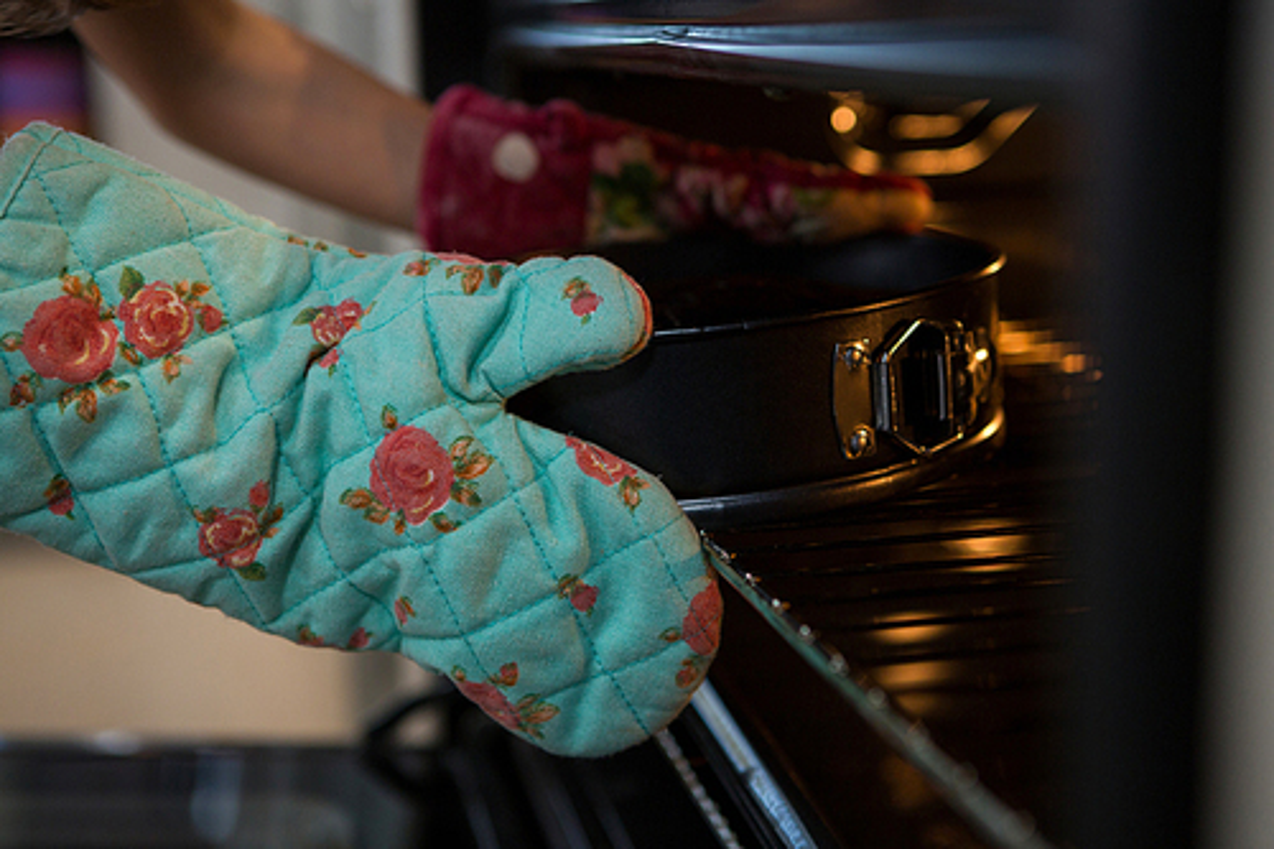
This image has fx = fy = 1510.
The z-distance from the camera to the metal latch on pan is 567 mm.
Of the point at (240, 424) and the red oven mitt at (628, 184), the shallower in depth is the point at (240, 424).
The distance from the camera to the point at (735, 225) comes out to 732 mm.
